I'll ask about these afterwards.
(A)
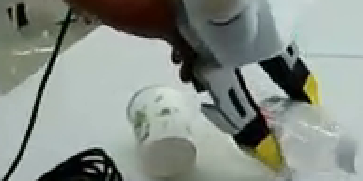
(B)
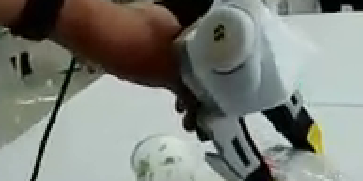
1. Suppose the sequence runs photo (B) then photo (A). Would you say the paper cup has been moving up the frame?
yes
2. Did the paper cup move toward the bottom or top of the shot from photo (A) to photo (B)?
bottom
